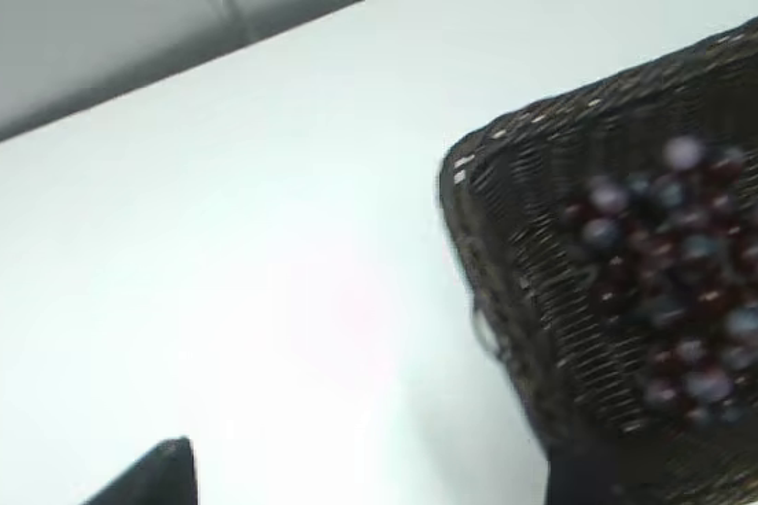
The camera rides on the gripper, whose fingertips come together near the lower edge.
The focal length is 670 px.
[request] what is distance of the basket located at column 721, row 89 to the camera
[A] 60 centimeters
[B] 37 centimeters
[reply] B
[request] How should the TCP move vertically in its camera image, up or down, to point straight at the basket located at column 721, row 89?
[A] down
[B] up
[reply] B
[request] The basket located at column 721, row 89 sideways from the fingers: how far?
[A] right: 20 centimeters
[B] left: 20 centimeters
[reply] A
